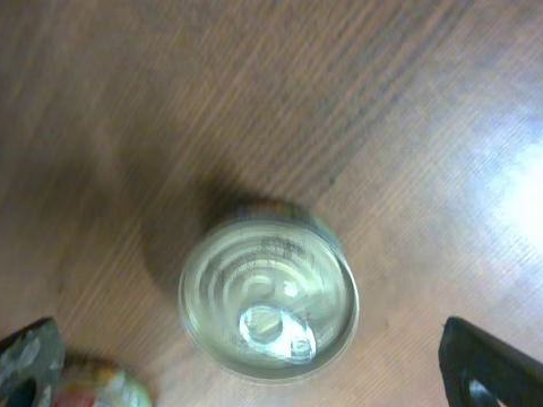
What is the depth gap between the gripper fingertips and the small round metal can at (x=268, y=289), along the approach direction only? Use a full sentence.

In the pointing direction, the distance still to close between the jaws and the small round metal can at (x=268, y=289) is 2.1 inches.

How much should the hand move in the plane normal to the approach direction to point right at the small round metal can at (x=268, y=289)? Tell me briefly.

Go 0.2 inches right and 1.0 inches down.

